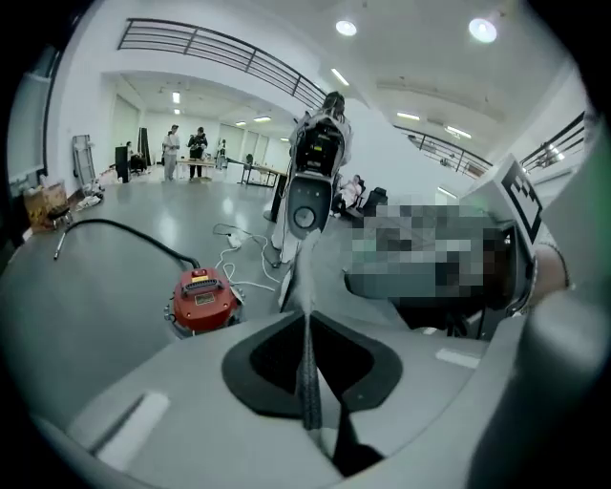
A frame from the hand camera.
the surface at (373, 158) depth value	3.6m
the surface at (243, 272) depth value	1.1m
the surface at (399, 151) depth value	3.1m
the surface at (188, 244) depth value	1.1m
